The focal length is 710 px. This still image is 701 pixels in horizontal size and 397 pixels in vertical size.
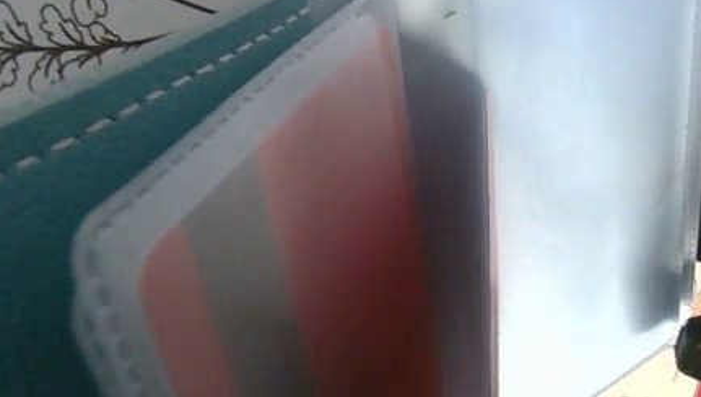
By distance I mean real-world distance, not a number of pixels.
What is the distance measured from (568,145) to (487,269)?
26mm

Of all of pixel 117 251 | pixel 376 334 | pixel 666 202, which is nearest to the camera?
pixel 117 251

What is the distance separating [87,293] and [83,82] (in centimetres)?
2.3

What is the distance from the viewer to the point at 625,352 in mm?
146

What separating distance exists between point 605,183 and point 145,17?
81 millimetres

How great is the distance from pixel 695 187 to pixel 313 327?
89 mm

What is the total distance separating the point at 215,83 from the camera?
8.7 centimetres

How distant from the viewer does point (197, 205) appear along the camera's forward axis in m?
0.081

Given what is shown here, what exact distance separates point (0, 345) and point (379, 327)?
46 millimetres

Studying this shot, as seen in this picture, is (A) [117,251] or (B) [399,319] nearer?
(A) [117,251]

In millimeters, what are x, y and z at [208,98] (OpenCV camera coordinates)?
(-16, -12, 87)

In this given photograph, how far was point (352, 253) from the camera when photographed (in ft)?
0.312

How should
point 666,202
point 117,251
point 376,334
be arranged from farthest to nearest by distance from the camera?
1. point 666,202
2. point 376,334
3. point 117,251

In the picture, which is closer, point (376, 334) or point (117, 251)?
point (117, 251)

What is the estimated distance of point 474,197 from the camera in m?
0.106

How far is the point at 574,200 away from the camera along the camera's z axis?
121 mm

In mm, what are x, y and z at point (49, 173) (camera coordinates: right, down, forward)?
(-30, -3, 80)

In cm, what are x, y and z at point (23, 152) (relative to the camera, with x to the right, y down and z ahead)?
(-3.3, -0.5, 8.0)

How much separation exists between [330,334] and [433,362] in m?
0.024

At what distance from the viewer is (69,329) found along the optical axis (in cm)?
8.1

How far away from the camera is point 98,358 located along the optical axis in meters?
0.081

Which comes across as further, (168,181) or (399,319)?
(399,319)

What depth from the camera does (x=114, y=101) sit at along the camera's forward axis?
8.3cm
